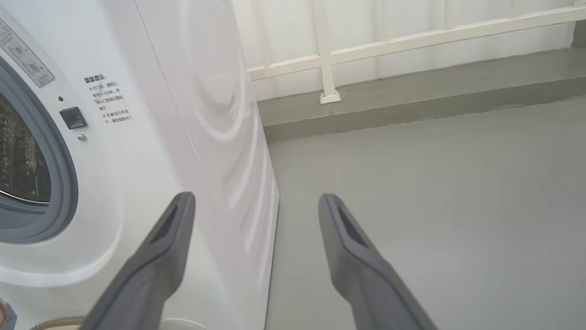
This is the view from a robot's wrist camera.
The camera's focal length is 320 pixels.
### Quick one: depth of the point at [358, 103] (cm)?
It's 116.5 cm away.

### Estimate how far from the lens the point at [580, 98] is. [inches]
41.2 in or so.

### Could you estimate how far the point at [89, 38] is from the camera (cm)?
Maybe 24.2 cm.

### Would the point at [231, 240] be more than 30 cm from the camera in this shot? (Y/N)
Y

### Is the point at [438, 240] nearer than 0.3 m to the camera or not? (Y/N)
N

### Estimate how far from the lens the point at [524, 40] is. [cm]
121.9 cm from the camera.

